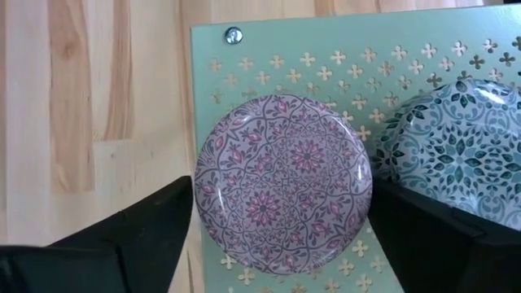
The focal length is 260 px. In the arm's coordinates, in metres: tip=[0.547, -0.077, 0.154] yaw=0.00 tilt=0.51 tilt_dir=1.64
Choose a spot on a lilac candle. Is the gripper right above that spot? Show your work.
Lilac candle: pixel (283, 183)
Spot straight below the gripper: (284, 188)
Error right in the picture: about -0.002 m
Error up in the picture: about 0.002 m
Picture right, in the arm's axes = (cos(yaw), sin(yaw)) = (cos(0.00), sin(0.00)) = (1.000, 0.000)
Picture up, in the arm's axes = (-sin(yaw), cos(yaw)) = (0.000, 1.000)
Move = error right * picture right + error up * picture up = -0.002 * (1.000, 0.000) + 0.002 * (0.000, 1.000) = (-0.002, 0.002) m
Target = tip + move = (0.547, -0.077) + (-0.002, 0.002) = (0.545, -0.075) m
Length of the move = sqrt((-0.002)^2 + 0.002^2) = 0.003 m
Lined up (within 0.02 m)? 0.003 < 0.02, so yes
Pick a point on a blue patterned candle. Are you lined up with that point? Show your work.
Blue patterned candle: pixel (456, 155)
Spot straight below the gripper: (284, 188)
Error right in the picture: about 0.056 m
Error up in the picture: about 0.011 m
Picture right, in the arm's axes = (cos(yaw), sin(yaw)) = (cos(0.00), sin(0.00)) = (1.000, 0.000)
Picture up, in the arm's axes = (-sin(yaw), cos(yaw)) = (0.000, 1.000)
Move = error right * picture right + error up * picture up = 0.056 * (1.000, 0.000) + 0.011 * (0.000, 1.000) = (0.056, 0.011) m
Target = tip + move = (0.547, -0.077) + (0.056, 0.011) = (0.603, -0.066) m
Length of the move = sqrt(0.056^2 + 0.011^2) = 0.057 m
Lined up (within 0.02 m)? 0.057 >= 0.02, so no
